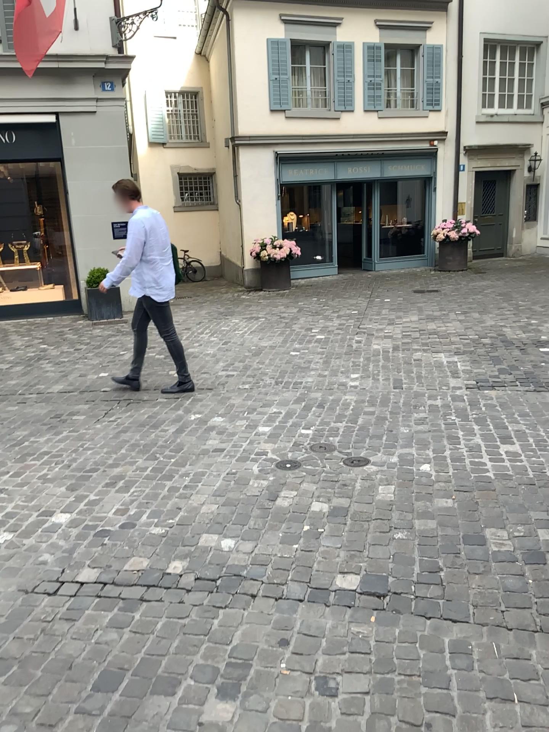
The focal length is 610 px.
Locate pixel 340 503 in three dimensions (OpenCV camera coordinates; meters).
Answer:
(0.36, 0.78, 3.26)

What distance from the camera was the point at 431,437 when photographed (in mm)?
4062

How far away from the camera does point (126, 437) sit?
14.3 feet

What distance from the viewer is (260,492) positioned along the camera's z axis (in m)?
3.44

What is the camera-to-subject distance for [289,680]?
207cm

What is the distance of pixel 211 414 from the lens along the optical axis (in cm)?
476

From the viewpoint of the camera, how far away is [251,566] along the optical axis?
9.08 ft

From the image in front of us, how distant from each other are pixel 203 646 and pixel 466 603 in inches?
41.4

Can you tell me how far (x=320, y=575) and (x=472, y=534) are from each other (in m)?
0.78

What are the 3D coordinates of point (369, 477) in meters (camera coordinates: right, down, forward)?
(0.55, 0.69, 3.54)

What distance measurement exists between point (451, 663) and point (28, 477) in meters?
2.73

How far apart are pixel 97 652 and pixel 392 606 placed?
1.15 m

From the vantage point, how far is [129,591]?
2.63 metres

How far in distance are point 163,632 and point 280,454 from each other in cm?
170

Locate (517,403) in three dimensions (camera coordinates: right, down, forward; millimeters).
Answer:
(1852, 343, 4625)

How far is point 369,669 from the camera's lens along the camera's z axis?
212 centimetres

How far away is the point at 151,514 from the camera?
3.26 meters
